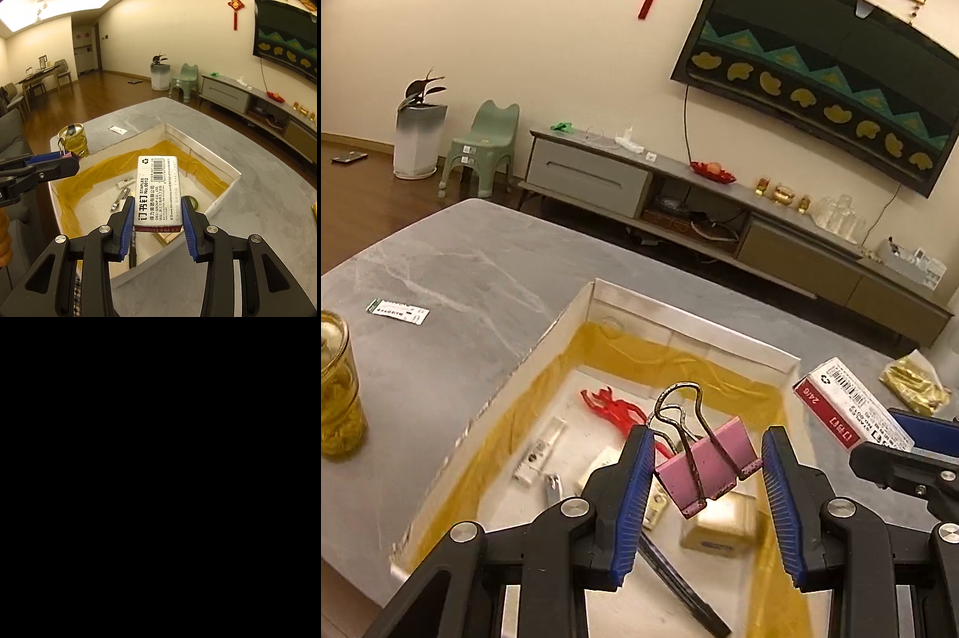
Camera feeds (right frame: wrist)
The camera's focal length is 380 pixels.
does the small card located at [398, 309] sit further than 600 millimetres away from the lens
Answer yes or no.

no

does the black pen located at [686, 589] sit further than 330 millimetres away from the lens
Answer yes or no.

no

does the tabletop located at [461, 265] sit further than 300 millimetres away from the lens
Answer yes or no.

yes

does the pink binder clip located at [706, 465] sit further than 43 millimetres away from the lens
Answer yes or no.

yes

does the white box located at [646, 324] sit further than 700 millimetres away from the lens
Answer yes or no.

no

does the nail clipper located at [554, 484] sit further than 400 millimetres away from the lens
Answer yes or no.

no

